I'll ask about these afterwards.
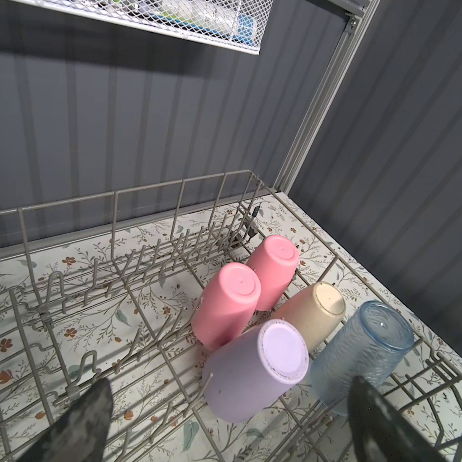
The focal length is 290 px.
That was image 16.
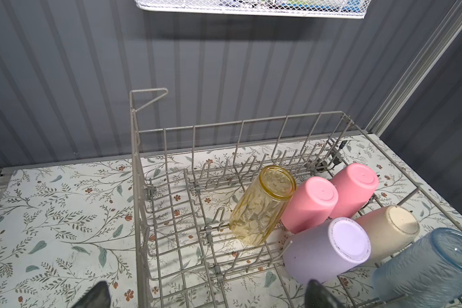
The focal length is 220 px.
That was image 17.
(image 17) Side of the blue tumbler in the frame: right.
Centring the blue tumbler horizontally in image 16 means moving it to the left.
